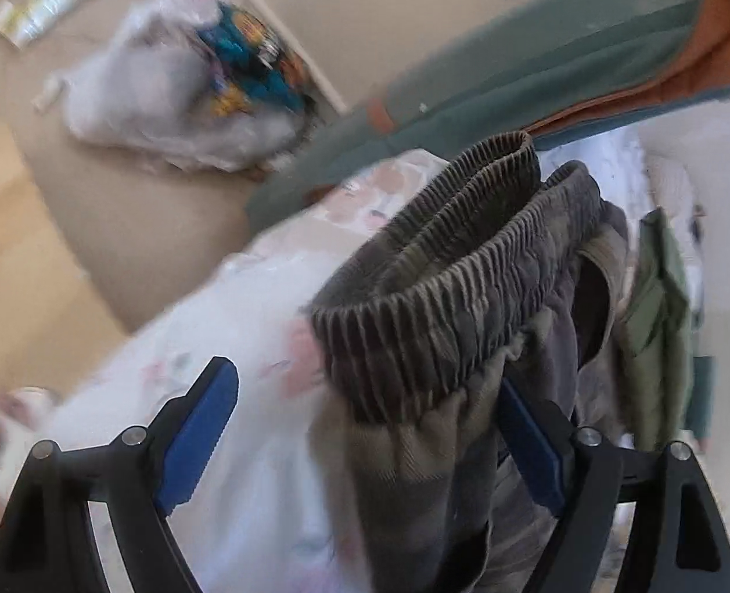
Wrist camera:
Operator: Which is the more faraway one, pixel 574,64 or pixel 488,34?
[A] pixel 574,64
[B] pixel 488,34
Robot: [B]
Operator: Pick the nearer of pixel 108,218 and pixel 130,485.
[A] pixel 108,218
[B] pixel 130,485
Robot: [B]
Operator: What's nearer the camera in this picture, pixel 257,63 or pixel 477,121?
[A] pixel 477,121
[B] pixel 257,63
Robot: [A]
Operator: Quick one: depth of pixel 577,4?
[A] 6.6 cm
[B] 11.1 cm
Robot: [B]
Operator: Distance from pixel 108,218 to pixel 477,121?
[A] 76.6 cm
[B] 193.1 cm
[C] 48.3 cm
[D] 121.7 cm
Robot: [C]
